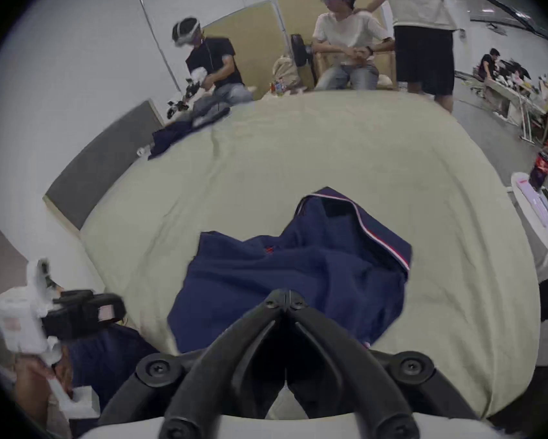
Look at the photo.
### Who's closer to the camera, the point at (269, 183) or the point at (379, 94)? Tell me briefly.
Looks like the point at (269, 183).

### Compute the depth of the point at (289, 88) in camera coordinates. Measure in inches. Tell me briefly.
Depth: 59.3 inches.

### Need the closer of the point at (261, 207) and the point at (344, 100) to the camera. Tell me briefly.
Looks like the point at (261, 207).

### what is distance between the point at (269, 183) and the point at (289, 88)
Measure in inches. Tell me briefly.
Around 64.7 inches.

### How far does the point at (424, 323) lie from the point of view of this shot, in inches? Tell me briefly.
It's 6.0 inches away.

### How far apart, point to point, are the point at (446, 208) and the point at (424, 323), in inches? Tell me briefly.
Roughly 8.2 inches.

